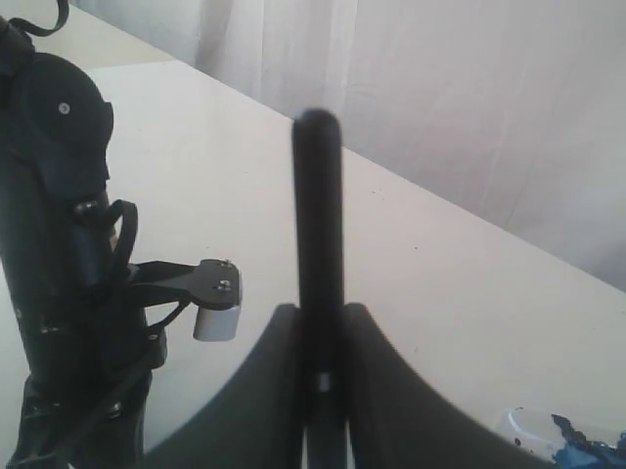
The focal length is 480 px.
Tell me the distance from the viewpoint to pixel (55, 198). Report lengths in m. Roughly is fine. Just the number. 0.23
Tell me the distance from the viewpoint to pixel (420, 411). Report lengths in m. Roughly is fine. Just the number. 0.07
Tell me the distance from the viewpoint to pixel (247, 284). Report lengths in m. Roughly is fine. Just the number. 0.49
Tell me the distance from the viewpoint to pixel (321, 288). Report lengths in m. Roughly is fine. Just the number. 0.09
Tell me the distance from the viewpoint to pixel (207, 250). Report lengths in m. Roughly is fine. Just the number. 0.53
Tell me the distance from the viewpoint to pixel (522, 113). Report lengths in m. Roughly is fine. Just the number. 0.68
